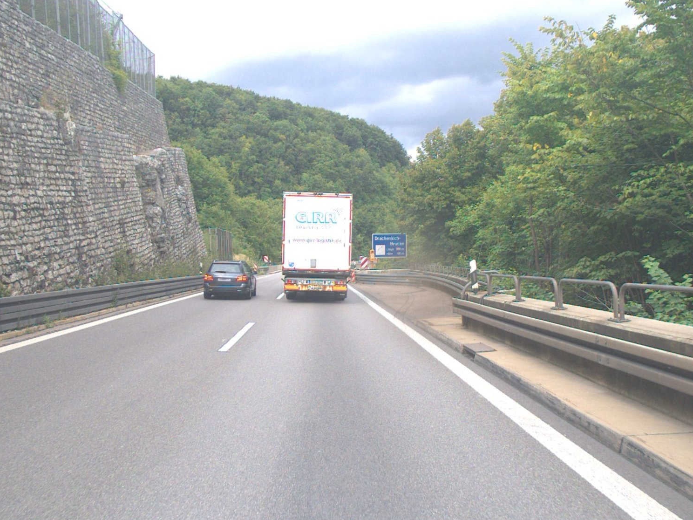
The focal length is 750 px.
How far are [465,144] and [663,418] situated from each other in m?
52.2

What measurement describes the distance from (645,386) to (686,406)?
2.85 feet

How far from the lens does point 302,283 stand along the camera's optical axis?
27194 millimetres

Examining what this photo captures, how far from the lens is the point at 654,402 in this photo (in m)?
7.25

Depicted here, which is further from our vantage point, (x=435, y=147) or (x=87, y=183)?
(x=435, y=147)

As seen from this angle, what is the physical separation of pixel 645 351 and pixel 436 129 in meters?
51.9

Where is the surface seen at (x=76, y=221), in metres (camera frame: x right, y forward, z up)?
(-7.93, 21.97, 1.09)

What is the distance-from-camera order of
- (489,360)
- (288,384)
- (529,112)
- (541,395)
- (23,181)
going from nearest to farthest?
(541,395) → (288,384) → (489,360) → (23,181) → (529,112)

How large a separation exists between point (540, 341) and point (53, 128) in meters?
16.4

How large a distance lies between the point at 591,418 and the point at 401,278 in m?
42.8

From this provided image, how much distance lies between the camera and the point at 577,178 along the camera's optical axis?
719 inches

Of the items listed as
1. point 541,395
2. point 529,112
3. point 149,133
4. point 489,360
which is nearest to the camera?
point 541,395

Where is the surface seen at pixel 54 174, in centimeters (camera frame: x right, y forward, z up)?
(-817, 2093, 229)

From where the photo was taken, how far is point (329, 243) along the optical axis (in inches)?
1070

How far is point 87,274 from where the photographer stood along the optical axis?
72.0 feet

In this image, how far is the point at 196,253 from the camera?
148 ft

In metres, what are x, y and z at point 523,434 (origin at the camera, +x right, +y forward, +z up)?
(1.60, 6.83, -1.50)

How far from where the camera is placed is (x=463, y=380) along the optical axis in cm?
978

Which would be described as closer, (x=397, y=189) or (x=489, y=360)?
(x=489, y=360)

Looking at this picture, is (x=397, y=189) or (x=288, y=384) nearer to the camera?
(x=288, y=384)

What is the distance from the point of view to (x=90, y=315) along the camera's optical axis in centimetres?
1961

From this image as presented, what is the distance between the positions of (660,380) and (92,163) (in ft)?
75.8

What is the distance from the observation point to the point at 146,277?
2882cm
